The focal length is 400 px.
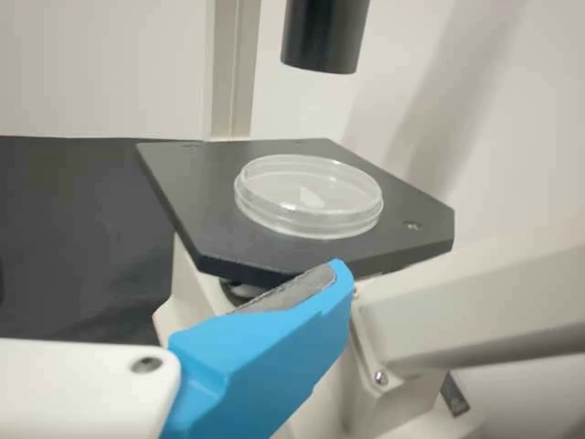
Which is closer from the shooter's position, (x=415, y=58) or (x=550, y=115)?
(x=550, y=115)

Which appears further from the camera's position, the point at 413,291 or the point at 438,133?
the point at 438,133

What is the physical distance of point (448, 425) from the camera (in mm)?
219

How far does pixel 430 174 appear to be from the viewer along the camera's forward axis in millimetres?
428

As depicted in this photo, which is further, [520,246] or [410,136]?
[410,136]

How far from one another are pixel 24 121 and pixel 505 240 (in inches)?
40.67

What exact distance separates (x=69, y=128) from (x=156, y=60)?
0.833ft

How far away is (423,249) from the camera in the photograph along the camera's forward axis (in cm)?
22.6

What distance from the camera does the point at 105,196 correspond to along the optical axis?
670 millimetres

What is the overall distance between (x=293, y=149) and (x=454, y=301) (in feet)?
0.779

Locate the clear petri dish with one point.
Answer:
(309,194)

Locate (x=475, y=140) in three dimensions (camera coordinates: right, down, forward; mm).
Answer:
(173, -74, 380)

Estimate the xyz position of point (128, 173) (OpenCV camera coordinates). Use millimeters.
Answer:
(-315, -87, 766)

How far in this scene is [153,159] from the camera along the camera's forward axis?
28.8 cm

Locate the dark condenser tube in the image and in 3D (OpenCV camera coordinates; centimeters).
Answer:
(324, 37), at (1.7, -9.6, 21.3)

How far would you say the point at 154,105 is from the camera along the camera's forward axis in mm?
962

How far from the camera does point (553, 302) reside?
116 mm

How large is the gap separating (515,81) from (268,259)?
0.287 metres

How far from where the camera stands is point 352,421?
19.8cm
